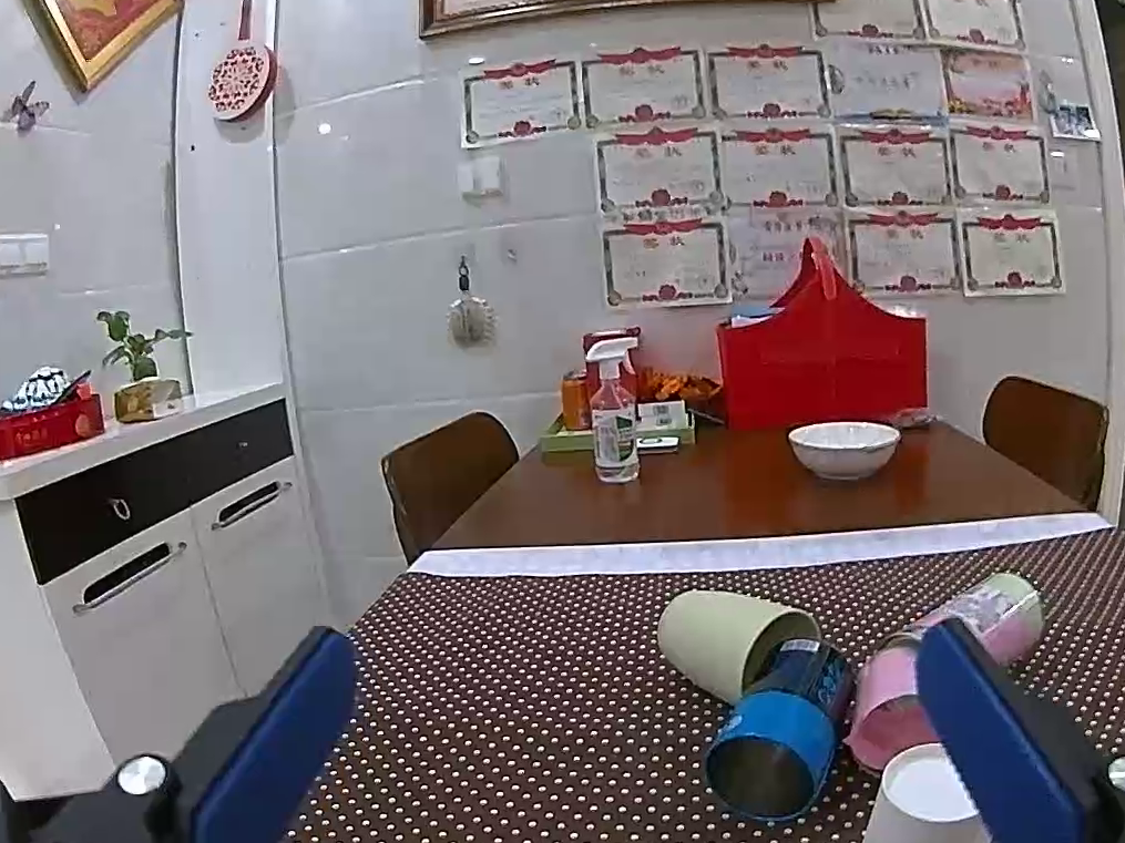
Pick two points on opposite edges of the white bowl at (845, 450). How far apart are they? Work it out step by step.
Actual span ≈ 15.1 cm
Edge pixels: (793, 451), (895, 451)
Span in pixels = 895 − 793 = 102 px
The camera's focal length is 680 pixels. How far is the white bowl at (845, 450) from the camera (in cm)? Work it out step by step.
Depth = focal length × actual span ÷ span in pixels = 680 × 15.1 ÷ 102 = 100.7 cm
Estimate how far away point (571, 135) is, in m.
1.43
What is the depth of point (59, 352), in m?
1.10
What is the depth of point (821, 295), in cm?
126.1
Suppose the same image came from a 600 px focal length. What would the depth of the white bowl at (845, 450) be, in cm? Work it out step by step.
Depth = focal length × actual span ÷ span in pixels = 600 × 15.1 ÷ 102 = 88.8 cm
